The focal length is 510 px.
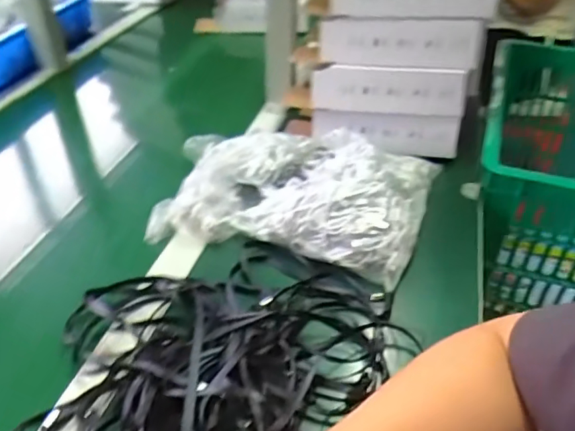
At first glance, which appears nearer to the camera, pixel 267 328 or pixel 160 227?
pixel 267 328

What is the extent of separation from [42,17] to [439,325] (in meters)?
0.928

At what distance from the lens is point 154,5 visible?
123.7cm

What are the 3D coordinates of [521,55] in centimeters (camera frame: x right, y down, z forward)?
(40.3, -27.6, 87.8)

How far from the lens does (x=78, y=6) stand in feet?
3.495

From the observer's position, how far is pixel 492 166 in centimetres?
61.4

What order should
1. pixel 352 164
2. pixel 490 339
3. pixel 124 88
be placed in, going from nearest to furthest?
1. pixel 490 339
2. pixel 352 164
3. pixel 124 88

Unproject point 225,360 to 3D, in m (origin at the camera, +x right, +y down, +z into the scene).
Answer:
(-0.053, 0.123, 0.432)

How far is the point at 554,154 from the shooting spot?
3.234ft

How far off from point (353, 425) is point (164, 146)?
130.4 cm

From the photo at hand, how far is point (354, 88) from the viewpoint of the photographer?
2.246ft

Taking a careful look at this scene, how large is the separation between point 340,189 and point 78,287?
862mm

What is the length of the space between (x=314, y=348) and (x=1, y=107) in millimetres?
772

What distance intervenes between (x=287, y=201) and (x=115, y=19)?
38.01 inches

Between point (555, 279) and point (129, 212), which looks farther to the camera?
point (129, 212)

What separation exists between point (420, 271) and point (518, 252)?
1.238 feet

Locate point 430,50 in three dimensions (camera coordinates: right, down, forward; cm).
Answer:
(17.7, -20.4, 63.1)

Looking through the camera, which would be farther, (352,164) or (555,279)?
(555,279)

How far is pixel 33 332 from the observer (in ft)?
3.931

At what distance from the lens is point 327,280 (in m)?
0.515

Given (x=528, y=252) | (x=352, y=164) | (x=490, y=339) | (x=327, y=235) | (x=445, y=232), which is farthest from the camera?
(x=445, y=232)

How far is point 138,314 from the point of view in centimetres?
47.9

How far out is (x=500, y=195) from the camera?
2.033ft
